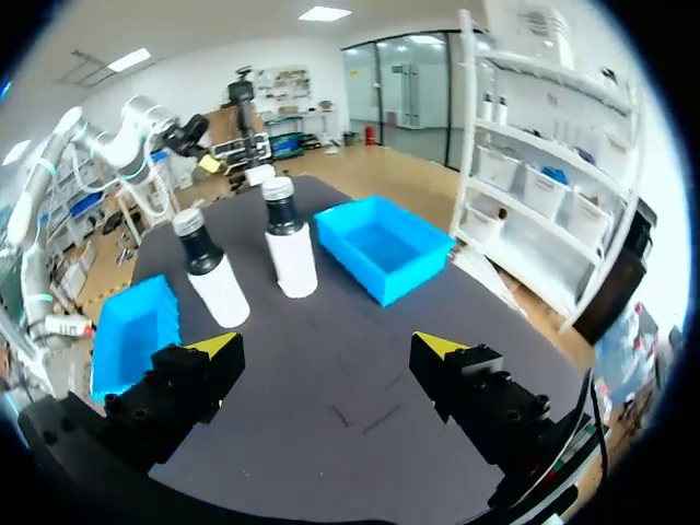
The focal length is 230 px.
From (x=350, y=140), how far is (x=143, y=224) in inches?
149.61

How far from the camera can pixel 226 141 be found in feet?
10.320

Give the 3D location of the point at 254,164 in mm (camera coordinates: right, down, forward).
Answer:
(-966, -1071, 2447)

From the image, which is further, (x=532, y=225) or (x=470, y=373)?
(x=532, y=225)

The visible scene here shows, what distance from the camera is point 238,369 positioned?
0.320ft

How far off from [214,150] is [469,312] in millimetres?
3776

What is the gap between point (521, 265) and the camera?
1188mm

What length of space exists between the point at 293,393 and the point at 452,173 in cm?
350.2

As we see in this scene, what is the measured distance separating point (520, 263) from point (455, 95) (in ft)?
8.626

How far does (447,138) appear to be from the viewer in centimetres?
288.4

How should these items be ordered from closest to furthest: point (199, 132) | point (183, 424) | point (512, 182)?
1. point (183, 424)
2. point (199, 132)
3. point (512, 182)

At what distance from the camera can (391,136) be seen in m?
3.837

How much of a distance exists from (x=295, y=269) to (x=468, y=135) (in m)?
1.416

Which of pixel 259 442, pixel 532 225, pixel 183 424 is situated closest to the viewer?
pixel 183 424

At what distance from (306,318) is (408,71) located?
162.70 inches

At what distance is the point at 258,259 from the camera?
0.476 meters

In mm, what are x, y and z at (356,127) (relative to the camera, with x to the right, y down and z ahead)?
(419, -2801, 4483)

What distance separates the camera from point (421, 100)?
9.552 feet

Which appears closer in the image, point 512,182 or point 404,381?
point 404,381

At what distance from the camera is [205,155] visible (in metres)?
0.398

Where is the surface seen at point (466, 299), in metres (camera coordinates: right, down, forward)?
(0.229, 0.077, 0.359)

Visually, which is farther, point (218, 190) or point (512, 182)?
point (218, 190)

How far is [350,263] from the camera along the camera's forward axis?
0.415 meters
